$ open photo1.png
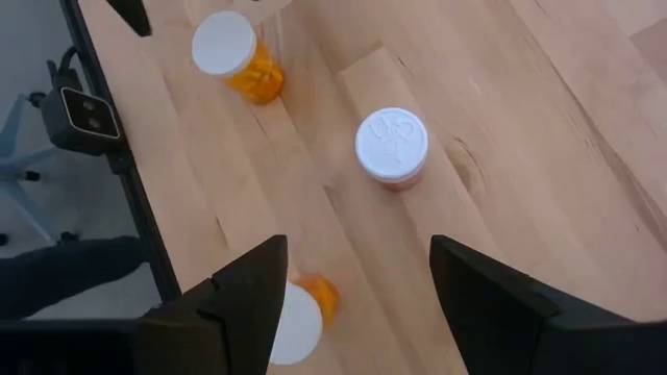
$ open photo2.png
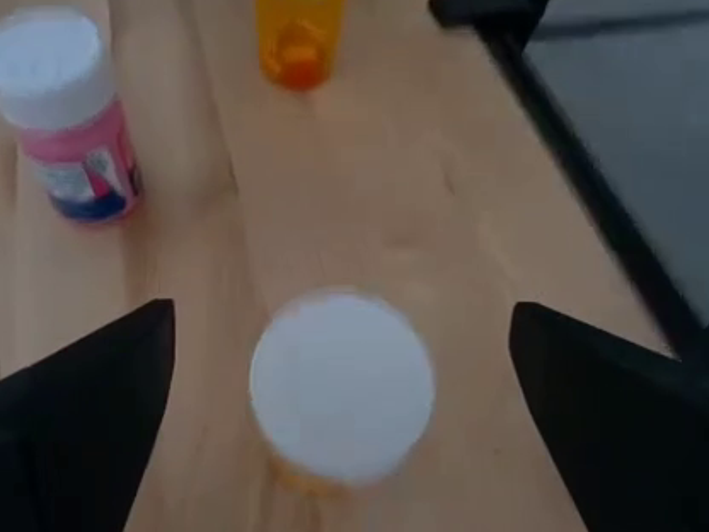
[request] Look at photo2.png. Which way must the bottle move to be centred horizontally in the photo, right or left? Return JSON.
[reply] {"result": "right"}
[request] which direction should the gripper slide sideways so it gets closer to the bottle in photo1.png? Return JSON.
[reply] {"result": "left"}
